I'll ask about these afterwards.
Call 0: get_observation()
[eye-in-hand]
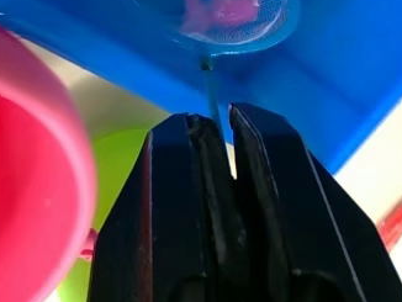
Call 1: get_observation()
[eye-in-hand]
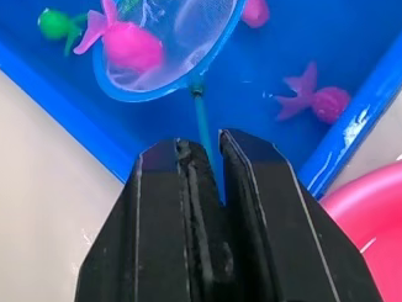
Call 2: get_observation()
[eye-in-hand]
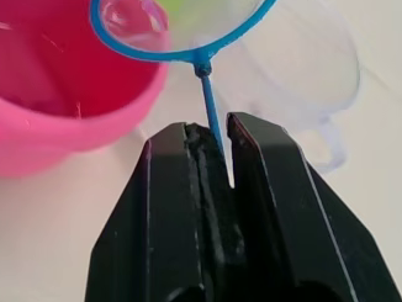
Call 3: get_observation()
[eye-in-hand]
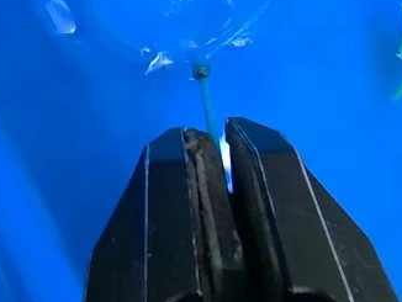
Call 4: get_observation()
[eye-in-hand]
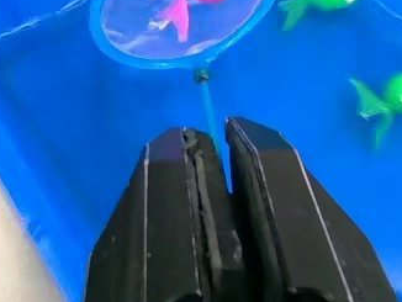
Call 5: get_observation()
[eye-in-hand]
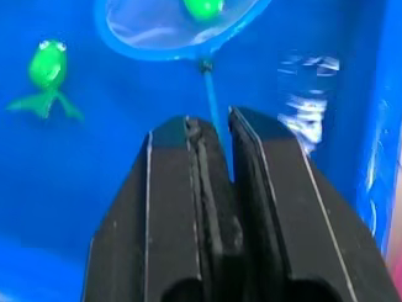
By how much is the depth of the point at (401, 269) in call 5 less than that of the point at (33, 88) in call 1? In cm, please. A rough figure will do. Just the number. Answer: 8
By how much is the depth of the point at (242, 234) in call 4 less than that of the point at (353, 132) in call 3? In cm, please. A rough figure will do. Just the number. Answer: 10
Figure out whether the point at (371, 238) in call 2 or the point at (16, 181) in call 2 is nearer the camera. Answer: point at (371, 238) in call 2
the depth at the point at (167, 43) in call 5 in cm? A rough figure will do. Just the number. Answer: 18
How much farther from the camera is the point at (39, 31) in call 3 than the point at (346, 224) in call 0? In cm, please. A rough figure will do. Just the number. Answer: 9
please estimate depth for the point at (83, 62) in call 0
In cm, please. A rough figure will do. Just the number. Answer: 13
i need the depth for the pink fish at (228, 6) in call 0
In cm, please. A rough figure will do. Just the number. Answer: 20
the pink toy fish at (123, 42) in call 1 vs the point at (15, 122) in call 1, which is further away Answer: point at (15, 122) in call 1
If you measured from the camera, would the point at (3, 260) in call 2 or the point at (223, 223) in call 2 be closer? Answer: point at (223, 223) in call 2
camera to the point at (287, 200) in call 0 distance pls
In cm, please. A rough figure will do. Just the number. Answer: 6
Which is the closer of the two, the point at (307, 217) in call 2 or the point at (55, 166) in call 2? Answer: point at (307, 217) in call 2
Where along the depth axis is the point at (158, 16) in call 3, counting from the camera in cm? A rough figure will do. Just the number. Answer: 16
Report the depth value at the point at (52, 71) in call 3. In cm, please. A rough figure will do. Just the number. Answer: 16
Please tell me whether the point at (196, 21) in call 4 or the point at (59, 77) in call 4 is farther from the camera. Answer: point at (59, 77) in call 4
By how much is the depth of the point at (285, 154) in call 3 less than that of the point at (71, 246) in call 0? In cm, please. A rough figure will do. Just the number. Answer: 6
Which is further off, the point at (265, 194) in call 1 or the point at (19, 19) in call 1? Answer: point at (19, 19) in call 1
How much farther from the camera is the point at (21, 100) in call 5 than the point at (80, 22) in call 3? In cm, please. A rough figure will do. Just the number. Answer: 6
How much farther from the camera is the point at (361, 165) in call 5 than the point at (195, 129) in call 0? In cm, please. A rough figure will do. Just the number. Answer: 5
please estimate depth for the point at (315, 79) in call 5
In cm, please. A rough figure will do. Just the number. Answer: 20
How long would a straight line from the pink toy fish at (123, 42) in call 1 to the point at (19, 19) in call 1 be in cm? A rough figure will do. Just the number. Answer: 15
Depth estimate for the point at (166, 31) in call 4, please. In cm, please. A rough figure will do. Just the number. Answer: 18
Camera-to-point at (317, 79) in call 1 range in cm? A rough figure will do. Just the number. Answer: 24
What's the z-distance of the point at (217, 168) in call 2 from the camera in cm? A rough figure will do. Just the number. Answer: 8
